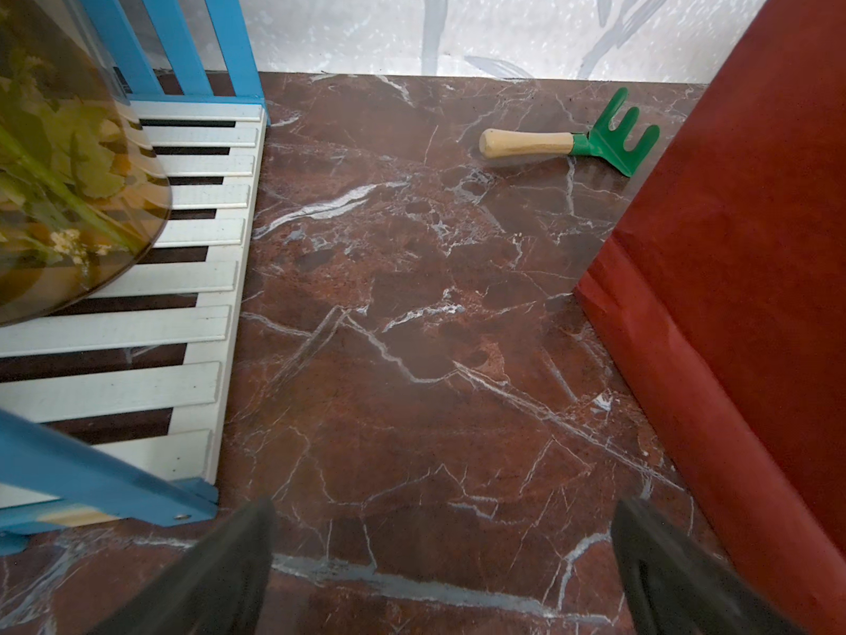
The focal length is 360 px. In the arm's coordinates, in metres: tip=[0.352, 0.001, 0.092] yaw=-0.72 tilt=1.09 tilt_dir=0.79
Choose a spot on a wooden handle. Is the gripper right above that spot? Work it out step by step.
Wooden handle: pixel (499, 142)
Where the gripper would land: (422, 545)
Gap right in the image: about 0.056 m
Gap up in the image: about 0.268 m
Image right, in the arm's axes = (cos(yaw), sin(yaw)) = (cos(-0.72), sin(-0.72)) = (0.752, -0.659)
Image up, in the arm's axes = (-sin(yaw), cos(yaw)) = (0.659, 0.752)
Move = gap right * image right + gap up * image up = 0.056 * (0.752, -0.659) + 0.268 * (0.659, 0.752) = (0.219, 0.165) m
Target = tip + move = (0.352, 0.001) + (0.219, 0.165) = (0.571, 0.166) m
Distance to move = sqrt(0.219^2 + 0.165^2) = 0.274 m
Lined up (within 0.02 m)? 0.274 >= 0.02, so no
